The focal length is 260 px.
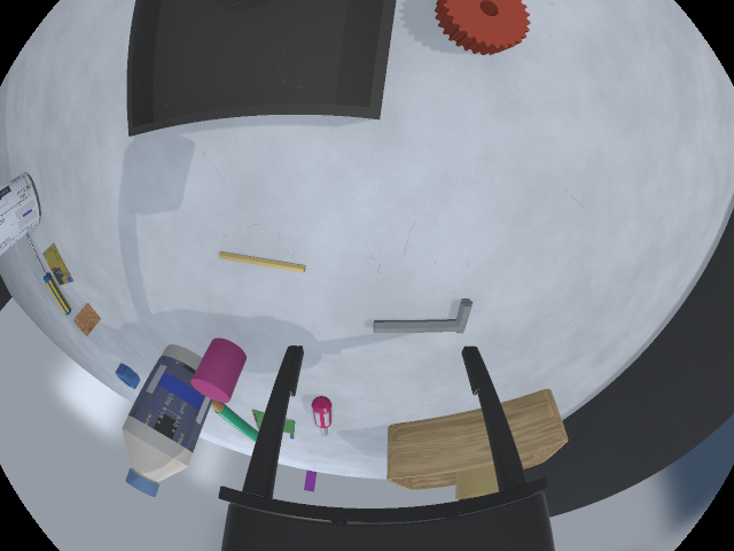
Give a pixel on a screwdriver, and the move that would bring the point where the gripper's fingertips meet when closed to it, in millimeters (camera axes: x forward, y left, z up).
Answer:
(322, 413), offset (71, 48, -82)

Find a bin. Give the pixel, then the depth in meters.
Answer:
(469, 442), 0.201 meters

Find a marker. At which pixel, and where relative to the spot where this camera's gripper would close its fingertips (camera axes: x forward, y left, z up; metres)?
(234, 419), offset (0.132, 0.178, -0.144)

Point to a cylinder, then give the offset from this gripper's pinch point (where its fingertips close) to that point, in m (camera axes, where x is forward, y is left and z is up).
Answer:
(219, 370), offset (0.026, 0.115, -0.029)

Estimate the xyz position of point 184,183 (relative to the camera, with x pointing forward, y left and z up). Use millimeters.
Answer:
(104, 95, 48)

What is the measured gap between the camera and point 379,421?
24.6 cm

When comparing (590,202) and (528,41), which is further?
(590,202)

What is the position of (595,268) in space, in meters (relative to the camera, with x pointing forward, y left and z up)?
(0.121, -0.149, 0.005)

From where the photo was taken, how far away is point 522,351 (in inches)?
6.64

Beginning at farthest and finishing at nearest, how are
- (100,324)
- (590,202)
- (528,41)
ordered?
(100,324)
(590,202)
(528,41)

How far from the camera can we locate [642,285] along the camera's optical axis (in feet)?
0.410

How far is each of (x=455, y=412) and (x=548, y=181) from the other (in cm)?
23.1

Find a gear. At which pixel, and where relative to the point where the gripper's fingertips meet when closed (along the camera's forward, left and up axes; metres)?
[482, 24], offset (-0.079, -0.030, 0.125)

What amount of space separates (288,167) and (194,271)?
9.5cm

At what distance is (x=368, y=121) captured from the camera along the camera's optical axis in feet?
0.293

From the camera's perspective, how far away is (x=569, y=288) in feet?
0.431

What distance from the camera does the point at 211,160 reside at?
98 millimetres

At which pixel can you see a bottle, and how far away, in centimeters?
(165, 420), 13.8 centimeters

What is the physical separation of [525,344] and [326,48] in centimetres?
21.5

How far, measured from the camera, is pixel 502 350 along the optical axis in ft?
0.549

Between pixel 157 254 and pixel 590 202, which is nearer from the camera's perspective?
pixel 590 202

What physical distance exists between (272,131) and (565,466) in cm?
56.7

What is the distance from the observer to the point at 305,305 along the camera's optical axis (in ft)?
0.487
